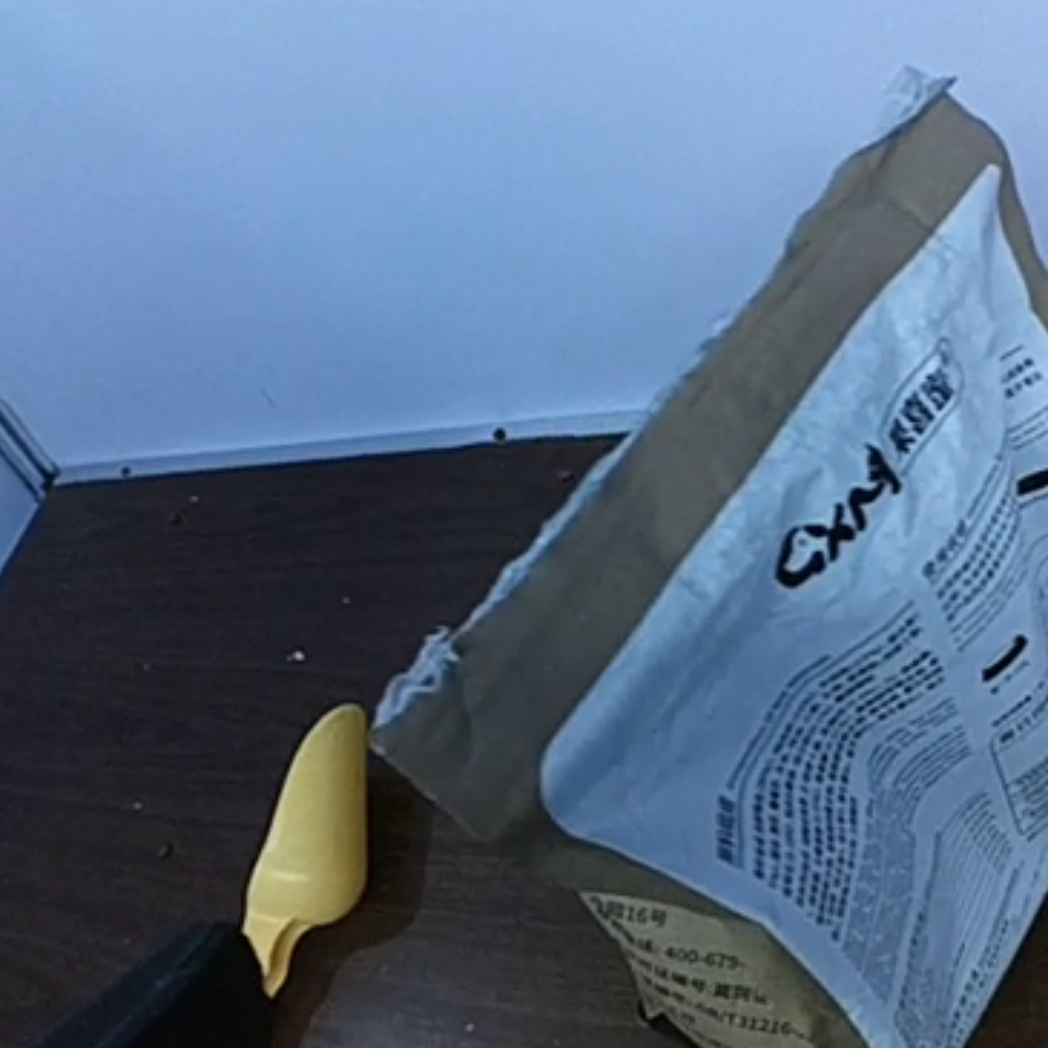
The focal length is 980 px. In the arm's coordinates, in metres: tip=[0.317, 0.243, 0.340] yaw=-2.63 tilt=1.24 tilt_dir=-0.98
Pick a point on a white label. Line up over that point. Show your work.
White label: pixel (845, 727)
Going straight down, the gripper lands: below the image
Gap right in the image: about 0.017 m
Gap up in the image: about 0.102 m
Image right, in the arm's axes = (cos(yaw), sin(yaw)) = (cos(-2.63), sin(-2.63)) = (-0.872, -0.490)
Image up, in the arm's axes = (-sin(yaw), cos(yaw)) = (0.490, -0.872)
Move = gap right * image right + gap up * image up = 0.017 * (-0.872, -0.490) + 0.102 * (0.490, -0.872) = (0.035, -0.097) m
New position = tip + move = (0.317, 0.243) + (0.035, -0.097) = (0.352, 0.146) m
Length of the move = sqrt(0.035^2 + (-0.097)^2) = 0.103 m
Lined up before moving (within 0.02 m)? 0.103 >= 0.02, so no
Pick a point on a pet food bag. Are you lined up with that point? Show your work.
Pet food bag: pixel (773, 702)
Going straight down, the gripper lands: below the image
Gap right in the image: about 0.003 m
Gap up in the image: about 0.095 m
Image right, in the arm's axes = (cos(yaw), sin(yaw)) = (cos(-2.63), sin(-2.63)) = (-0.872, -0.490)
Image up, in the arm's axes = (-sin(yaw), cos(yaw)) = (0.490, -0.872)
Move = gap right * image right + gap up * image up = 0.003 * (-0.872, -0.490) + 0.095 * (0.490, -0.872) = (0.044, -0.084) m
New position = tip + move = (0.317, 0.243) + (0.044, -0.084) = (0.361, 0.159) m
Length of the move = sqrt(0.044^2 + (-0.084)^2) = 0.095 m
Lined up (within 0.02 m)? 0.095 >= 0.02, so no
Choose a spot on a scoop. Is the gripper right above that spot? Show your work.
Scoop: pixel (308, 874)
Going straight down, the gripper lands: below the image
Gap right in the image: about -0.242 m
Gap up in the image: about 0.139 m
Image right, in the arm's axes = (cos(yaw), sin(yaw)) = (cos(-2.63), sin(-2.63)) = (-0.872, -0.490)
Image up, in the arm's axes = (-sin(yaw), cos(yaw)) = (0.490, -0.872)
Move = gap right * image right + gap up * image up = -0.242 * (-0.872, -0.490) + 0.139 * (0.490, -0.872) = (0.279, -0.003) m
New position = tip + move = (0.317, 0.243) + (0.279, -0.003) = (0.596, 0.240) m
Length of the move = sqrt(0.279^2 + (-0.003)^2) = 0.279 m
Lined up (within 0.02 m)? 0.279 >= 0.02, so no
